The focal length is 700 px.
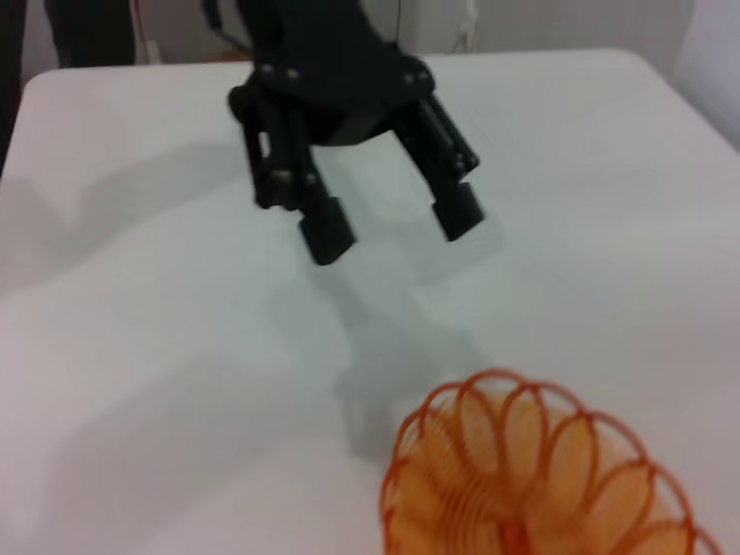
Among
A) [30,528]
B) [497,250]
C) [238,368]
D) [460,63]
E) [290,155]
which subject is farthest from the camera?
[460,63]

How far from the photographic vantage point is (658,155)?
0.621 metres

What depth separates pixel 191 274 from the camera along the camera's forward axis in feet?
1.503

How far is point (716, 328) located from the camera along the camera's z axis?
474 millimetres

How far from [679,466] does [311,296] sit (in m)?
0.239

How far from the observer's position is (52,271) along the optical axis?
44.8 cm

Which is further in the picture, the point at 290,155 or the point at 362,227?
the point at 362,227

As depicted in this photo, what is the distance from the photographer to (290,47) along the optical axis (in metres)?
0.270

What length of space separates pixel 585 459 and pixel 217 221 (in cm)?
29.7

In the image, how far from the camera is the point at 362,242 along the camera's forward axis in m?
0.499

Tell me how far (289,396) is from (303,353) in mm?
32

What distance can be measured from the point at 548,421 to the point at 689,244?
10.54 inches

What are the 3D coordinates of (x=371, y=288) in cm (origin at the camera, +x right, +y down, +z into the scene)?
(-0.4, 0.6, 46.7)

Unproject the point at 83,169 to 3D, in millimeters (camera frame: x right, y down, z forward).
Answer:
(-218, -82, 524)

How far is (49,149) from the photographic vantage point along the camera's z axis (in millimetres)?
537

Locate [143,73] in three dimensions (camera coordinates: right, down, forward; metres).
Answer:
(-0.208, -0.184, 0.629)

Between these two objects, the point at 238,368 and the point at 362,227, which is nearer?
the point at 238,368

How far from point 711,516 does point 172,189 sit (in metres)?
0.406

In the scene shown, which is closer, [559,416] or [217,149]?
[559,416]

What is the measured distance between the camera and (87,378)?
39.3 cm

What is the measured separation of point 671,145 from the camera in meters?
0.635

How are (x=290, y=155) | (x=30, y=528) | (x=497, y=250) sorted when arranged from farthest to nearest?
(x=497, y=250), (x=30, y=528), (x=290, y=155)

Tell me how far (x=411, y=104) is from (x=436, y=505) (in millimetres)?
178
